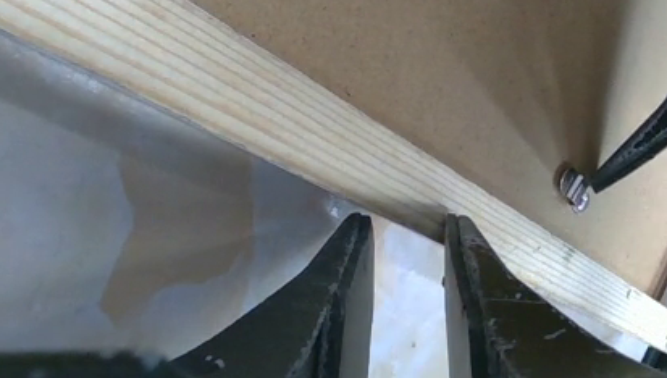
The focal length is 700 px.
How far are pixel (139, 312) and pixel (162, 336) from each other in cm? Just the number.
0.8
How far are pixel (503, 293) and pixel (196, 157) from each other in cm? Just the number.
6.1
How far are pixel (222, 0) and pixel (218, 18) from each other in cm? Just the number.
0.3
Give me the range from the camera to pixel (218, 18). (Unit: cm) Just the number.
11.4
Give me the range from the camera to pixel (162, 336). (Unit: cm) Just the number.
13.7
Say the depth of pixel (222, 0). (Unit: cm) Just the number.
11.3
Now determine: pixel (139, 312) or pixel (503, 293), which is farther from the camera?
pixel (139, 312)
